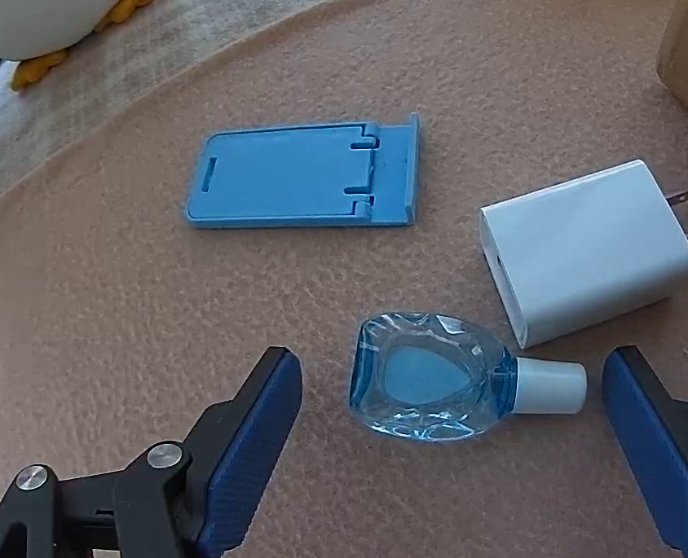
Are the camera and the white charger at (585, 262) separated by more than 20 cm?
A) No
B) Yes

A)

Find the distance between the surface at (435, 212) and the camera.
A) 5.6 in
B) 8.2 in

A)

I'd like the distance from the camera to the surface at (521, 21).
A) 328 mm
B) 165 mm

B)

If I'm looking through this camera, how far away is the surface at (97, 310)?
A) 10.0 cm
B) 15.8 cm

B)

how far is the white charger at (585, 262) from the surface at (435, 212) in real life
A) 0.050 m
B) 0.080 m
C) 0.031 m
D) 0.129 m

A)

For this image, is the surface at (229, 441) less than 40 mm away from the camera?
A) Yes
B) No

B)

